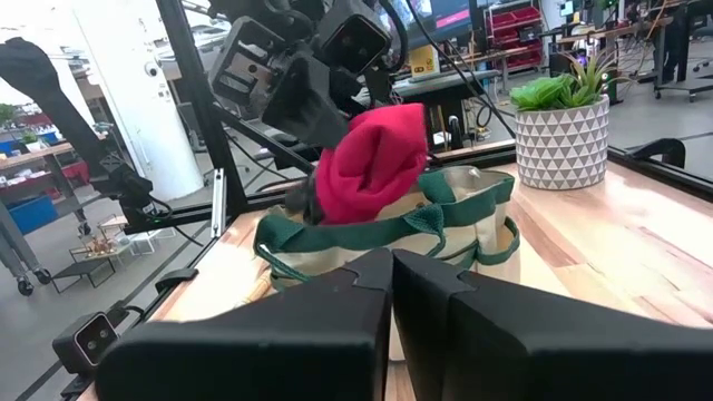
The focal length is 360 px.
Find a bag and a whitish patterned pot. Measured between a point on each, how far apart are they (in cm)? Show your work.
Bag: pixel (447, 223), depth ≈ 23.6 cm
Whitish patterned pot: pixel (560, 140), depth ≈ 53.2 cm
Gap across the image ≈ 26.5 cm
Depth gap = 53.2 - 23.6 = 29.6 cm
Straight-line distance = √(gap across the image² + depth gap²) = √(26.5² + 29.6²) = 39.7 cm
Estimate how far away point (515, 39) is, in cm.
450.6
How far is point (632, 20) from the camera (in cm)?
421.6
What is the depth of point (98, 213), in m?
3.689
